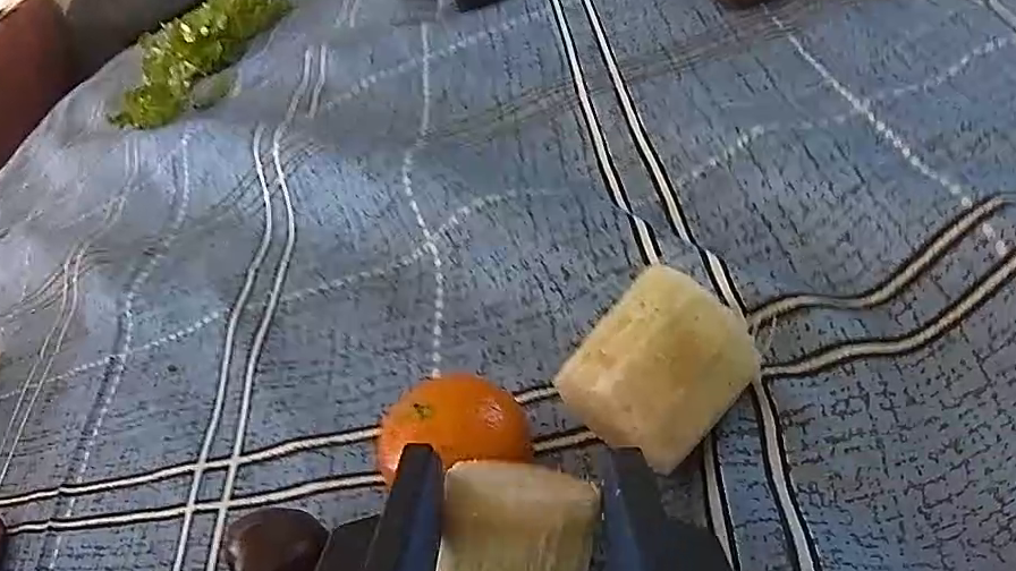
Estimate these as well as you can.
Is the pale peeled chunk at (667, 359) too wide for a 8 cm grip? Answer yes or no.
no

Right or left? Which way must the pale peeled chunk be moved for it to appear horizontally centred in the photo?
left

